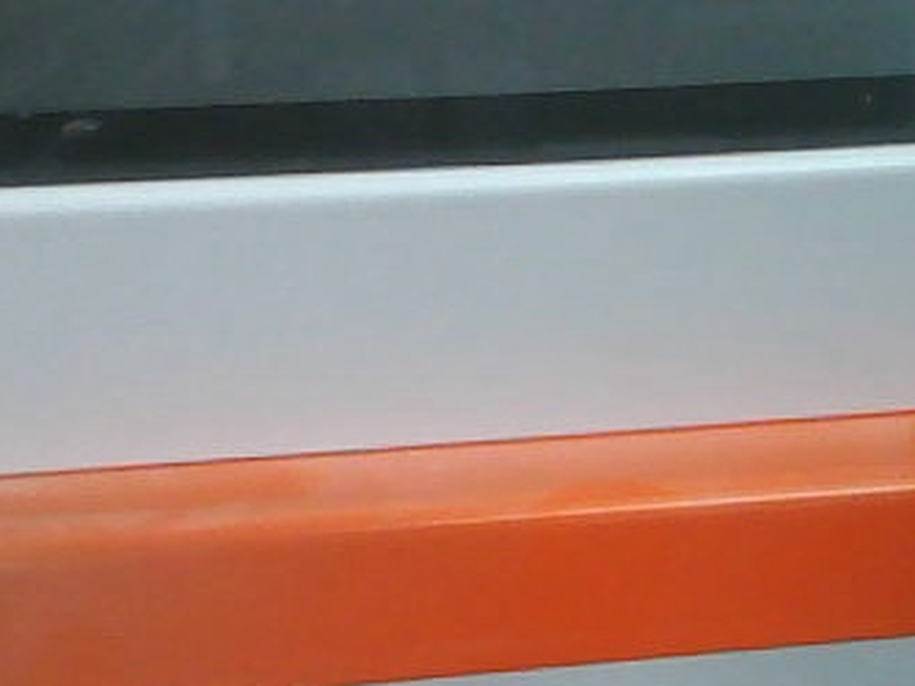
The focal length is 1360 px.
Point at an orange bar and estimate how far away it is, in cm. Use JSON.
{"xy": [613, 560], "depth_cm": 17.0}
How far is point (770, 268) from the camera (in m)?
0.18
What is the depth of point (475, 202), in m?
0.17
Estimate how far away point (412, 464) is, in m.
0.18
